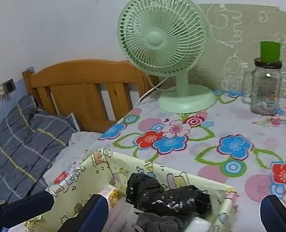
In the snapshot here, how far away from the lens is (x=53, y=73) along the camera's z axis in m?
1.025

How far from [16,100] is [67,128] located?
1.783 ft

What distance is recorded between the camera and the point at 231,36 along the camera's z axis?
0.555m

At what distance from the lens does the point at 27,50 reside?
112.7 centimetres

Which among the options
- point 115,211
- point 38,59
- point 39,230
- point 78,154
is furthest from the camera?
point 38,59

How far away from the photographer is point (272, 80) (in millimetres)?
420

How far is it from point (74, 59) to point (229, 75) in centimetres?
69.1

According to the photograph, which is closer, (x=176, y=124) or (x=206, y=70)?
(x=176, y=124)

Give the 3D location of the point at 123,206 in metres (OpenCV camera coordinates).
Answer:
(-0.029, 0.119, 0.258)

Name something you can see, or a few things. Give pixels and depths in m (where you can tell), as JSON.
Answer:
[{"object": "wooden headboard", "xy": [81, 89], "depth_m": 0.962}, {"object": "clear plastic pack", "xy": [115, 230]}, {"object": "green fan", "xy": [162, 42], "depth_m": 0.436}, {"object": "green lid", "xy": [270, 52], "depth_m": 0.405}]

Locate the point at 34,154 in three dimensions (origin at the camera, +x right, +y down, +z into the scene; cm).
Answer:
(-51.3, 16.0, 85.7)

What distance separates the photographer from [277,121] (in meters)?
0.434

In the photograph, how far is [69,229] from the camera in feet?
0.264

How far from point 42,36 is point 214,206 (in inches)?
45.53

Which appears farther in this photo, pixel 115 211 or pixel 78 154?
pixel 78 154

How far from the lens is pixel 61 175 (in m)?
0.421

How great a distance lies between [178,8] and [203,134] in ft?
0.932

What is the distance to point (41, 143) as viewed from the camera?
0.896 metres
